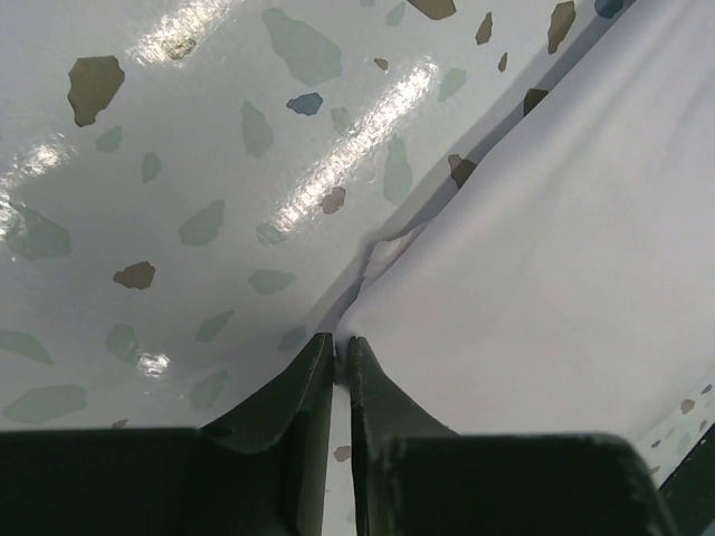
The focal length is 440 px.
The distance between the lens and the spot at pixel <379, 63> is 139 mm.
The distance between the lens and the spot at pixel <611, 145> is 174 mm.
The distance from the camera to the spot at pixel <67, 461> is 32 mm.
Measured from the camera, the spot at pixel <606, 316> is 205 mm away.
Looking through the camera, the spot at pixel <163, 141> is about 121 mm away.
